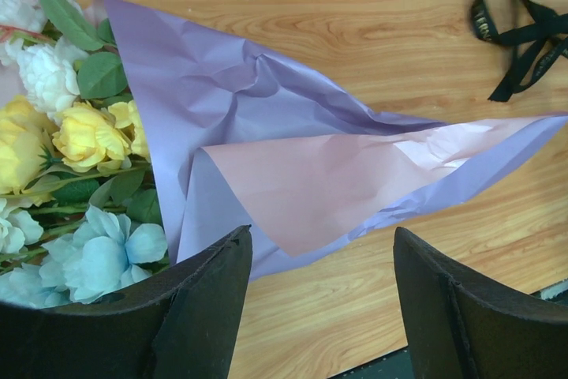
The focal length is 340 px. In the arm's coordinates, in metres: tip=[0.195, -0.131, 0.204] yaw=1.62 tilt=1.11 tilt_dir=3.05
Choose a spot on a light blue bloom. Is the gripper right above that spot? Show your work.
Light blue bloom: at (89, 264)
Where the gripper would land: (263, 248)
Gap right in the image ~ -0.120 m
Gap up in the image ~ -0.016 m
Image right, in the arm's axes = (cos(yaw), sin(yaw)) = (cos(1.62), sin(1.62)) = (-0.049, 0.999)
Image up, in the arm's axes = (-sin(yaw), cos(yaw)) = (-0.999, -0.049)
Move = gap right * image right + gap up * image up = -0.120 * (-0.049, 0.999) + (-0.016) * (-0.999, -0.049) = (0.022, -0.119) m
Goal = tip + move = (0.195, -0.131) + (0.022, -0.119) = (0.217, -0.250) m
Length of the move = sqrt(0.022**2 + (-0.119)**2) = 0.121 m
Lined up (within 0.02 m)? 0.121 >= 0.02, so no
